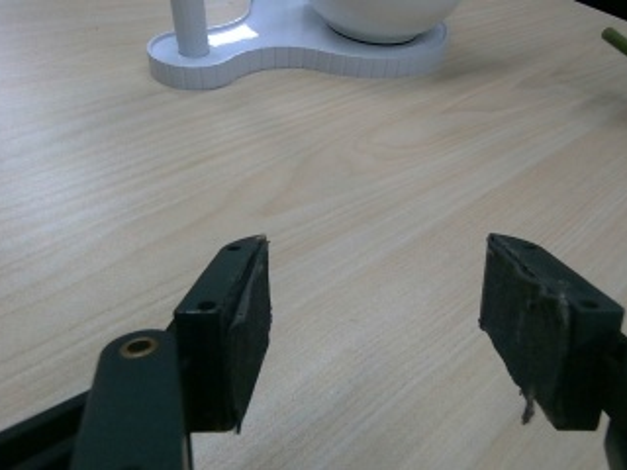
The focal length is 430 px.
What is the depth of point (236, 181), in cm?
21.7
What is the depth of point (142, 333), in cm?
6.9
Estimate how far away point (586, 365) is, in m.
0.072
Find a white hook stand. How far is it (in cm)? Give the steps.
Position in the image: (281, 38)
Edges: (147, 45), (445, 45)
Apparent size = 445 - 147 = 298 px
True size ~ 22.0 cm
Distance from the camera = focal length * true size / apparent size = 430 * 22.0 / 298 = 31.7 cm
